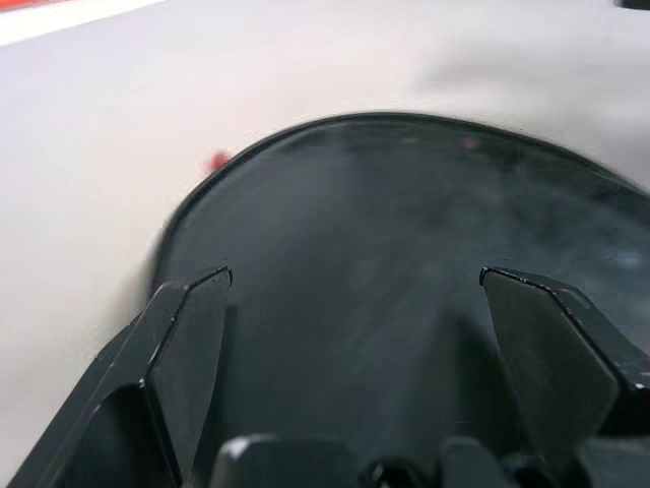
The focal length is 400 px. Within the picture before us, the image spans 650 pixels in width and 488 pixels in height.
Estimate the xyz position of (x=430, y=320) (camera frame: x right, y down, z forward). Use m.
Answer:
(0.030, 0.021, 0.113)

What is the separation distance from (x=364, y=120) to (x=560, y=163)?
9.7cm

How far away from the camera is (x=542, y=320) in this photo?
7.7 cm

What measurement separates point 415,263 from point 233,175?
8.3 cm

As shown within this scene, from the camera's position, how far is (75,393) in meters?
0.058

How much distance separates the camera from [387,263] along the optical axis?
0.131 meters

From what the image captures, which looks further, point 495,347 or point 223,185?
point 223,185

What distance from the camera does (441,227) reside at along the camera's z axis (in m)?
0.146

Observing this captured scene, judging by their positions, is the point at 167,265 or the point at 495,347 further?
the point at 167,265

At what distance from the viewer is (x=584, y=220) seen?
6.13 inches

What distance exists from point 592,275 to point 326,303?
0.091m

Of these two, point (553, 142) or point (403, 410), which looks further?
point (553, 142)

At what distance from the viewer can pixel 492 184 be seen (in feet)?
0.555

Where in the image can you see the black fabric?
(355, 204)

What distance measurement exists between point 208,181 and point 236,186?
0.015m

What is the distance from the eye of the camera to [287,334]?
0.109 m

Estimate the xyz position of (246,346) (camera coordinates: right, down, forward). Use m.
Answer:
(-0.020, 0.026, 0.105)

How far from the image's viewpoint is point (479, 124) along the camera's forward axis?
0.221 m
